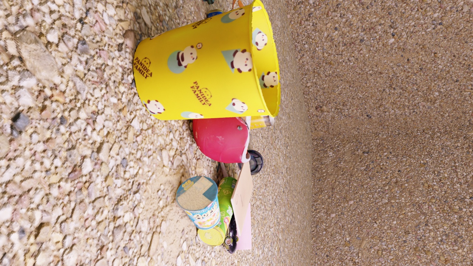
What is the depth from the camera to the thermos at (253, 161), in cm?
126.5
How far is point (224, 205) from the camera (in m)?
0.904
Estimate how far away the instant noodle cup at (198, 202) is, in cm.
80.7
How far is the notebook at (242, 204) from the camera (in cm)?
101.1
